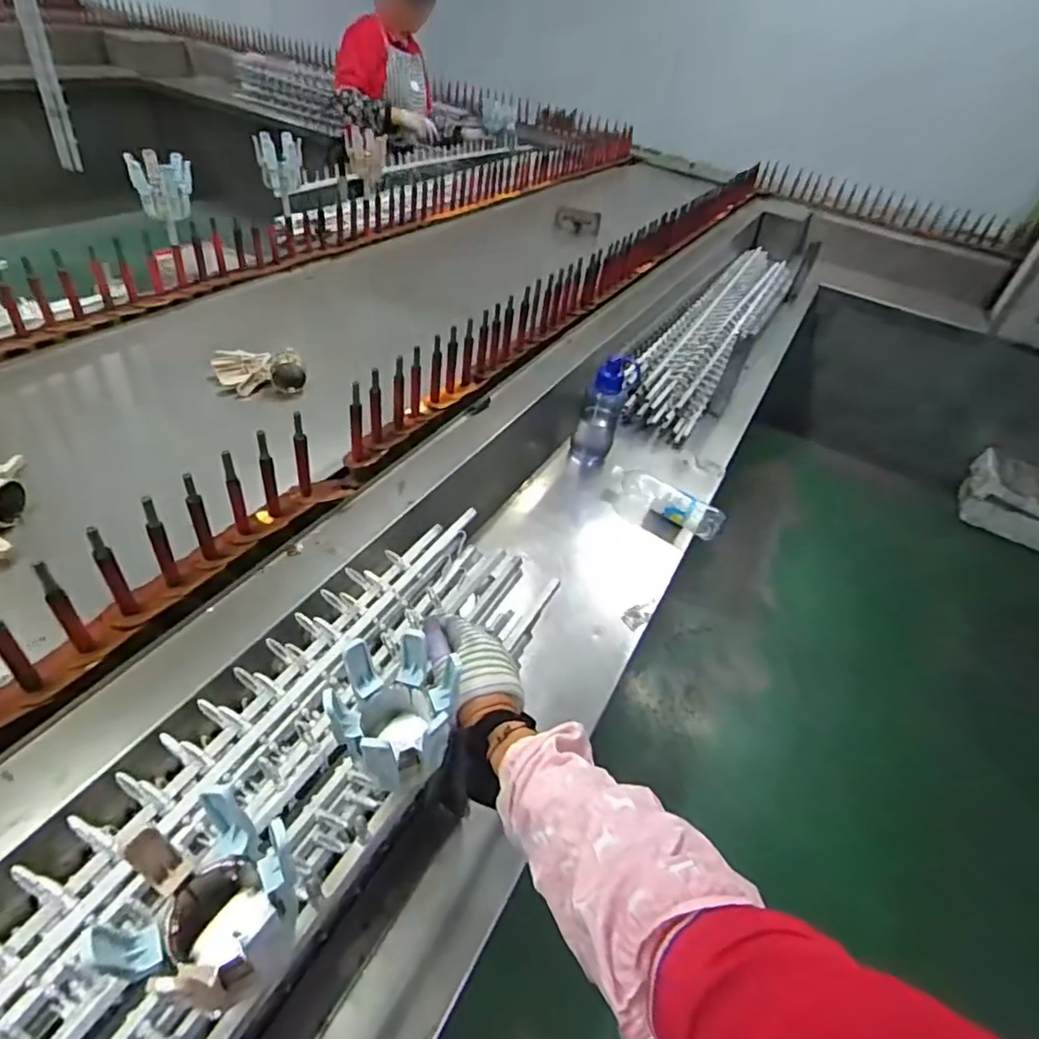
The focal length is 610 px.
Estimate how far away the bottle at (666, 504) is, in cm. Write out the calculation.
Endpoints: (609, 485), (724, 522)
True size ≈ 25.0 cm
Size in pixels = √((724 − 609)² + (522 − 485)²) = 121 px
Distance = focal length × true size ÷ size in pixels = 610 × 25.0 ÷ 121 = 126.0 cm
